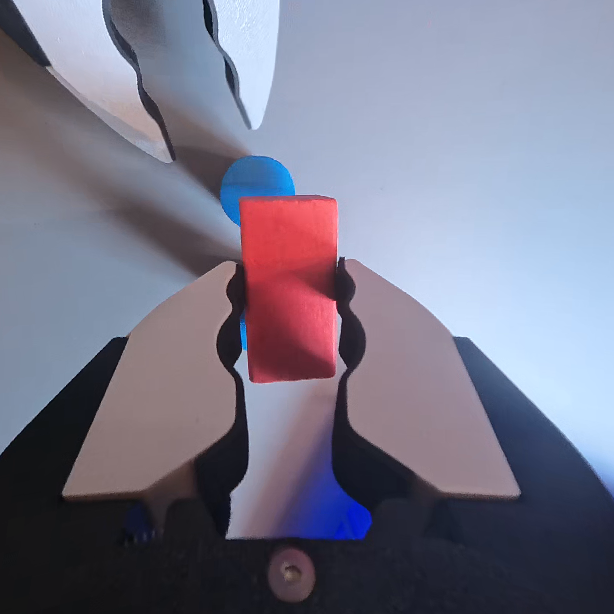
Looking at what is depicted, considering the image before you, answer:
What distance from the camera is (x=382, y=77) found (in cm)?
21.0

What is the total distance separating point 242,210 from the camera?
0.387 ft

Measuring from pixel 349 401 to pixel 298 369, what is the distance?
59mm

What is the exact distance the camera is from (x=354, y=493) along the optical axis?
3.05 inches

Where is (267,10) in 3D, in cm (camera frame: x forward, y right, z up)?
(13.3, -1.4, 10.1)

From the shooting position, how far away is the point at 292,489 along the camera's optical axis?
270 millimetres

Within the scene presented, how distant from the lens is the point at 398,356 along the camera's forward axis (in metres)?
0.09

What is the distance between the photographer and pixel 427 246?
241mm

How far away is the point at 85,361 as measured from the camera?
0.724ft

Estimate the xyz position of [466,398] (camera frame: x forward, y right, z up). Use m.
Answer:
(0.080, 0.031, -0.018)

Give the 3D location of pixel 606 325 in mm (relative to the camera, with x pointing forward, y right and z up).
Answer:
(281, 201, -12)

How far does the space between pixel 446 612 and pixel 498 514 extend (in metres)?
0.02

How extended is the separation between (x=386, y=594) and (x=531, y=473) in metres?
0.03

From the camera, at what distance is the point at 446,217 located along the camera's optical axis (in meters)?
0.24

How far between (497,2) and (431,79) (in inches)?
1.99

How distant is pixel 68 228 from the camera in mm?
201
